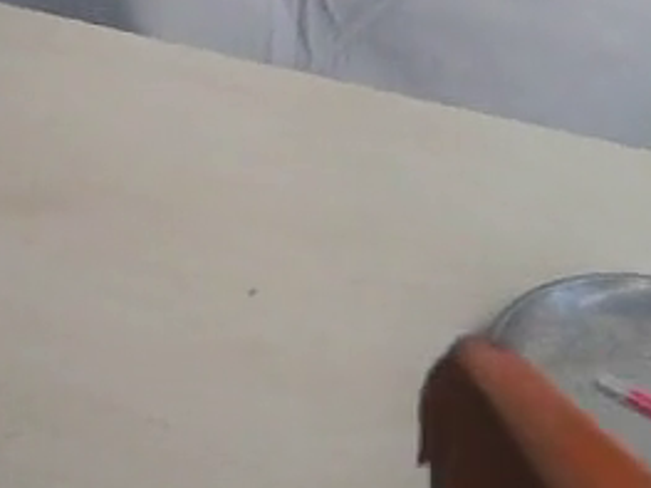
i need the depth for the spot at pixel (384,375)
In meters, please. 0.486m
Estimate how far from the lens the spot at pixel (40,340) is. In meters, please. 0.440m
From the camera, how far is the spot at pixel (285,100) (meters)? 0.670m
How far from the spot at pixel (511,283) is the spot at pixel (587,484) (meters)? 0.485m
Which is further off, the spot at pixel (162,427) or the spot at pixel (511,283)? The spot at pixel (511,283)
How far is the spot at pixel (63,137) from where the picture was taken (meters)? 0.565m
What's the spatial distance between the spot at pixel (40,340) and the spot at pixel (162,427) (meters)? 0.056m
